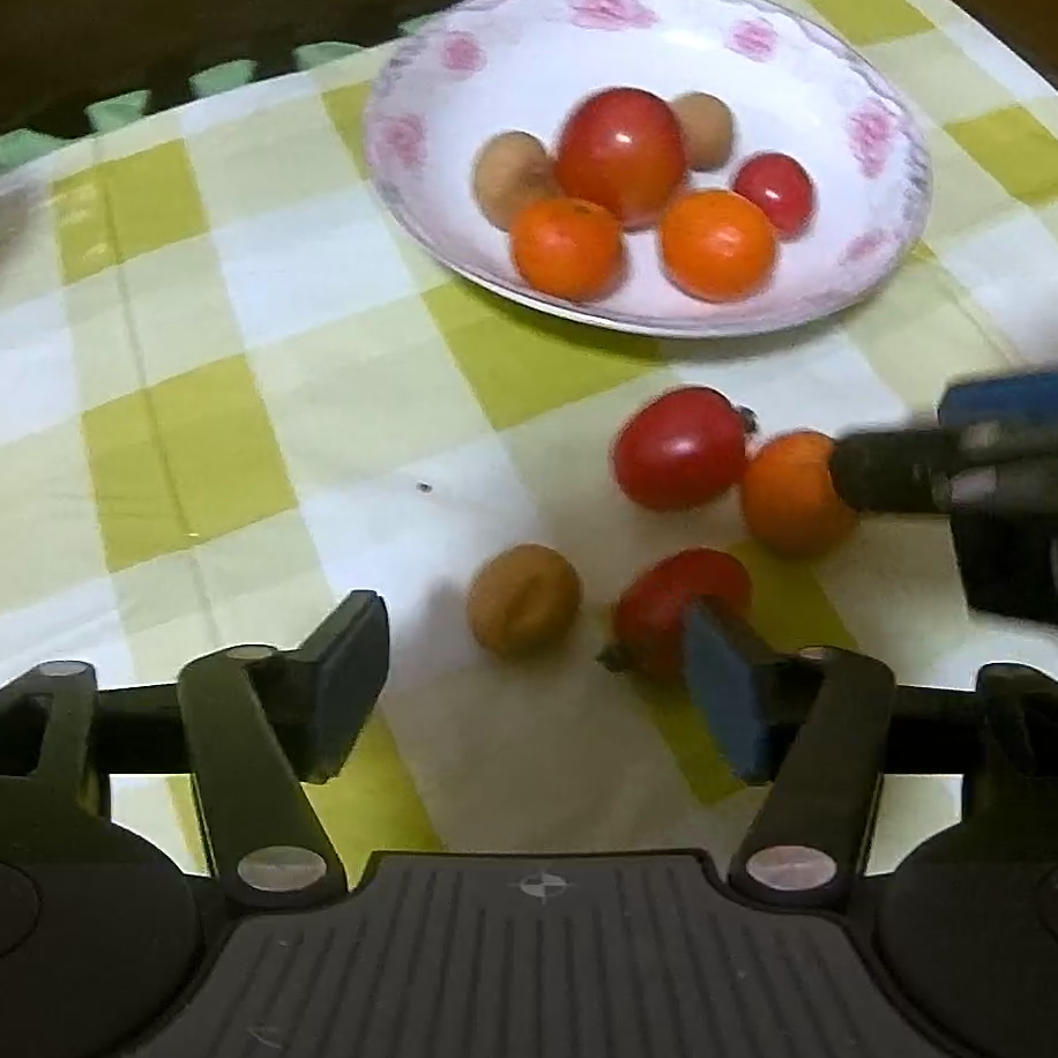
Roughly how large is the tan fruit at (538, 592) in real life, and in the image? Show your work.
True size ≈ 2.7 cm
Endpoints: (469, 627), (576, 574)
Size in the image = √((576 − 469)² + (627 − 574)²) = 119 px
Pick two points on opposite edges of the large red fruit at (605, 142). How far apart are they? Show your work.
True size ≈ 3.9 cm
Endpoints: (566, 120), (679, 183)
Size in the image = √((679 − 566)² + (183 − 120)²) = 129 px
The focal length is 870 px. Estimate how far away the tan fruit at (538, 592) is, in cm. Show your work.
Distance = focal length × true size / size in the image = 870 × 2.7 / 119 = 19.7 cm
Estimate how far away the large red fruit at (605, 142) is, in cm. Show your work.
Distance = focal length × true size / size in the image = 870 × 3.9 / 129 = 26.3 cm
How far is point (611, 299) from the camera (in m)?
0.25
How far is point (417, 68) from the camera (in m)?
0.28
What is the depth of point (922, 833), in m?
0.18
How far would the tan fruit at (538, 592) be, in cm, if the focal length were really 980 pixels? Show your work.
Distance = focal length × true size / size in the image = 980 × 2.7 / 119 = 22.2 cm
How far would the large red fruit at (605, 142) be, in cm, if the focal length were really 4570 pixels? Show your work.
Distance = focal length × true size / size in the image = 4570 × 3.9 / 129 = 138.2 cm
